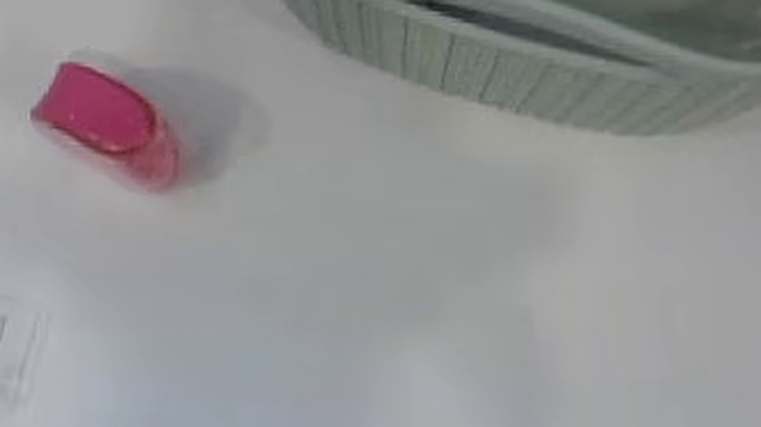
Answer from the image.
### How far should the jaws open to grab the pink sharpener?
0.7in.

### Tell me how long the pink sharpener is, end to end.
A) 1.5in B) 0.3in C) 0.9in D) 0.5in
A

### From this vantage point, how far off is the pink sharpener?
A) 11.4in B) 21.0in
A

